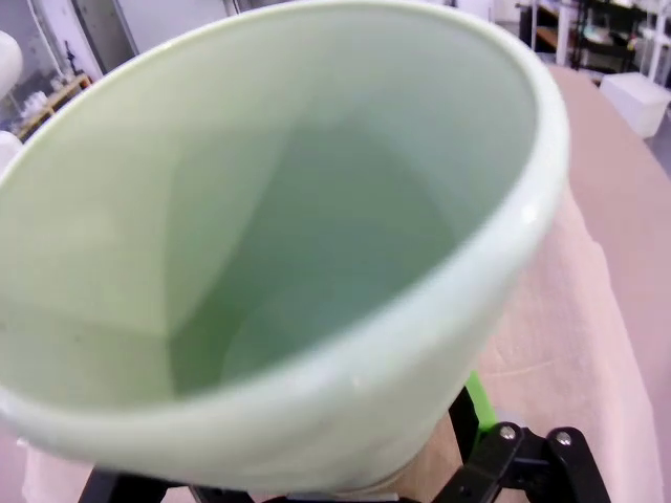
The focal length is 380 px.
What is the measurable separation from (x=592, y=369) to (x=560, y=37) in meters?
2.586

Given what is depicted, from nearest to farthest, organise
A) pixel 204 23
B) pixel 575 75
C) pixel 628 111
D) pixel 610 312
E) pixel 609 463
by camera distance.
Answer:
pixel 609 463 < pixel 610 312 < pixel 575 75 < pixel 628 111 < pixel 204 23

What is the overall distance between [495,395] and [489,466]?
0.090 meters

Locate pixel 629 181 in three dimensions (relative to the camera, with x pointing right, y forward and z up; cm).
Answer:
(22.6, 23.3, 6.1)

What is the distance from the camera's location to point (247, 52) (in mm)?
100

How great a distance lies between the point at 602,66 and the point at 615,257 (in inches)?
96.23

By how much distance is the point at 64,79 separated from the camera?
7.387ft

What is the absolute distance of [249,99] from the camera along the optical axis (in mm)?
107

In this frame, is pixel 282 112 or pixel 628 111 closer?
pixel 282 112

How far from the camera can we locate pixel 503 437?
85 millimetres

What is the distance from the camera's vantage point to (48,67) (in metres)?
2.150

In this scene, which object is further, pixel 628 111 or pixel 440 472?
pixel 628 111

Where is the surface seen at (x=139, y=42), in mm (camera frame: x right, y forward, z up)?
(-2101, 3139, 2285)

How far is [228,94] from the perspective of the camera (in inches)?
4.14

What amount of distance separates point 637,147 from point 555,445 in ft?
1.044

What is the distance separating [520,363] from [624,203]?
161 millimetres

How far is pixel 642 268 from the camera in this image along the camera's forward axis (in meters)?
0.186

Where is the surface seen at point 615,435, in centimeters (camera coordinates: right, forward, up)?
(13.1, 13.3, -8.3)

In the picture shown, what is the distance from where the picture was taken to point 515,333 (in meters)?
0.173

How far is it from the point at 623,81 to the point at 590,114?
194.1 cm

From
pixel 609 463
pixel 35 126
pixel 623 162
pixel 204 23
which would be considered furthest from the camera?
pixel 204 23

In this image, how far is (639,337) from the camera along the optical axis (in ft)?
0.526

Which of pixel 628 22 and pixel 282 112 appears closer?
pixel 282 112
